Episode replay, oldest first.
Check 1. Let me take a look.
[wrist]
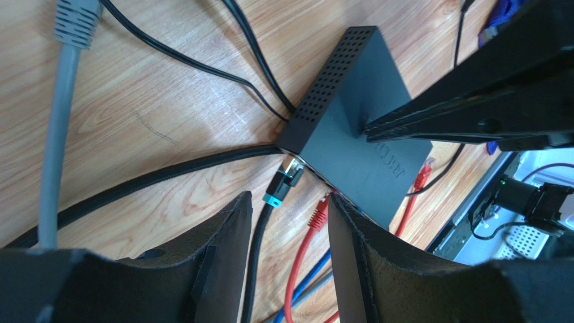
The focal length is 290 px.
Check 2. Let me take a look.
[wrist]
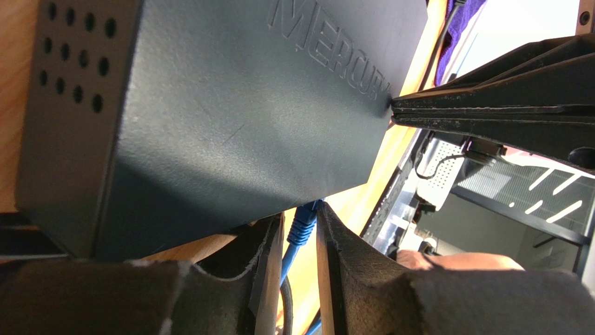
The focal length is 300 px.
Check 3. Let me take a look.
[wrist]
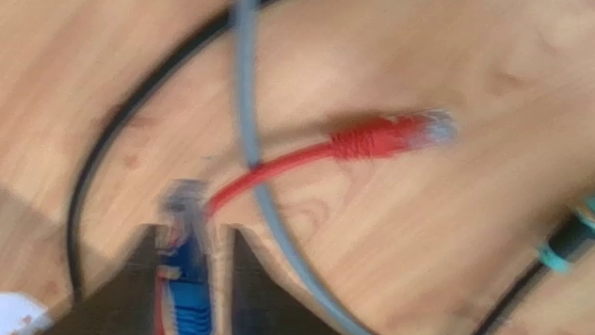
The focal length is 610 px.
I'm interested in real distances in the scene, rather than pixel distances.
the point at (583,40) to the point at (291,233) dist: 13 cm
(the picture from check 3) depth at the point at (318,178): 25 cm
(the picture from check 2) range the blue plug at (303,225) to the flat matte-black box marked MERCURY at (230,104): 9 cm
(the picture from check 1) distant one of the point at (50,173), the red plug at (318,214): The red plug at (318,214)
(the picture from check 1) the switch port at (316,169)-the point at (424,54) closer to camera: The switch port at (316,169)
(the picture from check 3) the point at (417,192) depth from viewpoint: 25 cm
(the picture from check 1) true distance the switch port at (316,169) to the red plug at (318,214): 5 cm
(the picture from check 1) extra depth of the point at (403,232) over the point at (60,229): 26 cm
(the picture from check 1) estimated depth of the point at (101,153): 14 cm
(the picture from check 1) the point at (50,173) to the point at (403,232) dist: 39 cm
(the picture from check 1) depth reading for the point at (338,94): 18 cm
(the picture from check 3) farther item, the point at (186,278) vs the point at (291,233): The point at (291,233)
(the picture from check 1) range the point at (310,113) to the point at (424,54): 16 cm
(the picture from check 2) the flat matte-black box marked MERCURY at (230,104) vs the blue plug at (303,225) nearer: The flat matte-black box marked MERCURY
